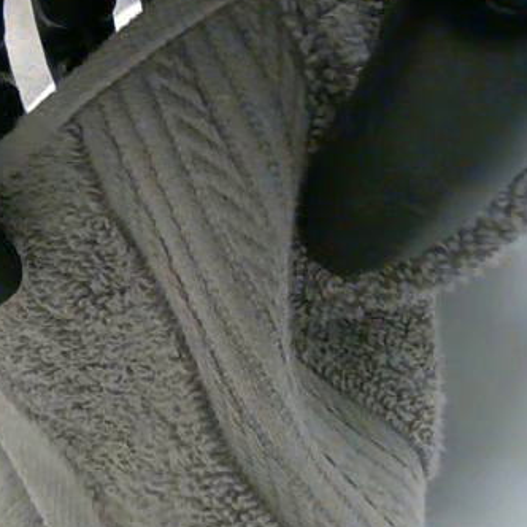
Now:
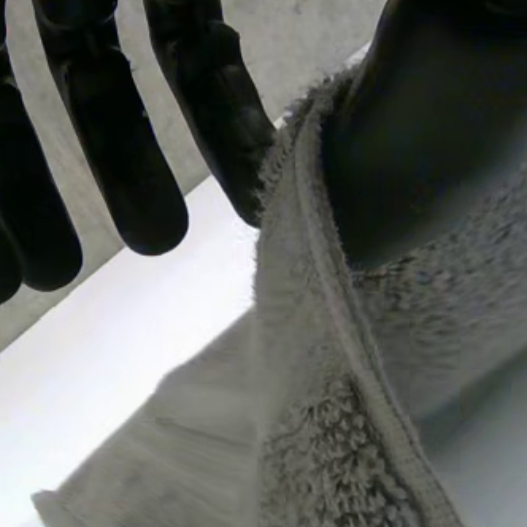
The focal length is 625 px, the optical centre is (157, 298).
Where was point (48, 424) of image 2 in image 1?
out of view
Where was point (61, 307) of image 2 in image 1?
out of view
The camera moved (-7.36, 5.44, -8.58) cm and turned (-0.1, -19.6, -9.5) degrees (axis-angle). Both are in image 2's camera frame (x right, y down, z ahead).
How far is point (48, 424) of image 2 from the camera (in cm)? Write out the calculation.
In image 1: out of view, so can't triangulate
Estimated depth ≈ 53.1 cm
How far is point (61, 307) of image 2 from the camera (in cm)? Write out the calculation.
In image 1: out of view, so can't triangulate
Estimated depth ≈ 74.9 cm
